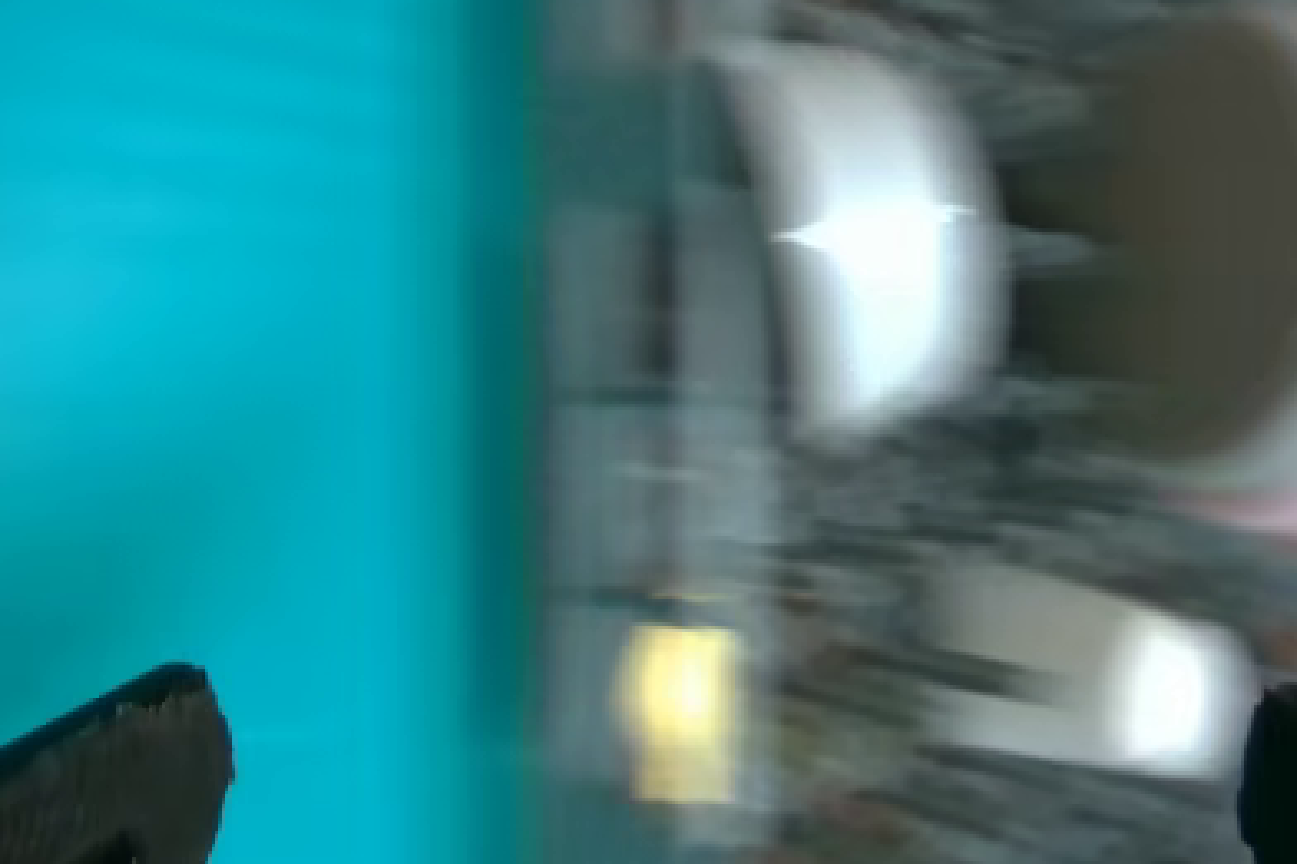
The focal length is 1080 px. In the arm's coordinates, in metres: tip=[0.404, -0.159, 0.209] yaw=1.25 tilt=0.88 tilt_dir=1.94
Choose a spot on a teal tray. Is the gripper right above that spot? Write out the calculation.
Teal tray: pixel (107, 355)
Where the gripper would land: (111, 519)
Gap right in the picture ≈ -0.002 m
Gap up in the picture ≈ 0.039 m
Picture right, in the arm's axes = (cos(yaw), sin(yaw)) = (cos(1.25), sin(1.25)) = (0.315, 0.949)
Picture up, in the arm's axes = (-sin(yaw), cos(yaw)) = (-0.949, 0.315)
Move = gap right * picture right + gap up * picture up = -0.002 * (0.315, 0.949) + 0.039 * (-0.949, 0.315) = (-0.038, 0.010) m
Goal = tip + move = (0.404, -0.159) + (-0.038, 0.010) = (0.366, -0.149) m
Distance to move = sqrt((-0.038)^2 + 0.010^2) = 0.039 m
Lined up (within 0.02 m)? 0.039 >= 0.02, so no
